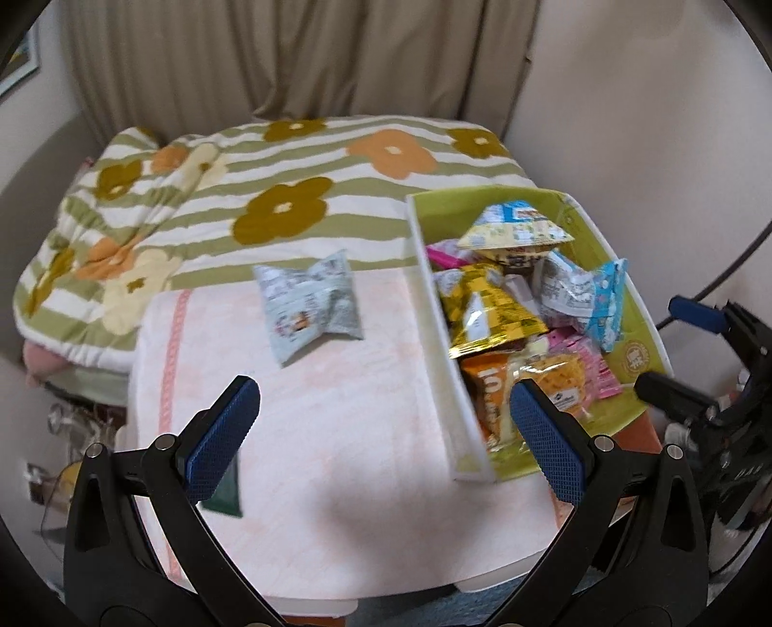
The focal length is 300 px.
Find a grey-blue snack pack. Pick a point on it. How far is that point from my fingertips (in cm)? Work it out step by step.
Where the fingertips would meet: pixel (386, 373), depth ≈ 13.1 cm
Grey-blue snack pack: pixel (309, 304), depth ≈ 32.8 cm
Forward = object depth - fingertip depth = 32.8 - 13.1 = 19.7 cm
Right of the fingertips ≈ -8.7 cm
Down from the fingertips ≈ -2.5 cm
Total distance = √(forward² + right² + down²) = √(19.7² + (-8.7)² + (-2.5)²) = 21.7 cm
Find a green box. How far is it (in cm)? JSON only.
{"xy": [642, 319], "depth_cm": 25.2}
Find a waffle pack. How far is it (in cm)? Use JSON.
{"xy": [560, 381], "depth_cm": 22.7}
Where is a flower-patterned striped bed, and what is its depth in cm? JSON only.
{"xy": [290, 184], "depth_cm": 79.9}
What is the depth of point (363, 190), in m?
0.747
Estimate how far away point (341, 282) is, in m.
0.348
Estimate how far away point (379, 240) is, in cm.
66.9
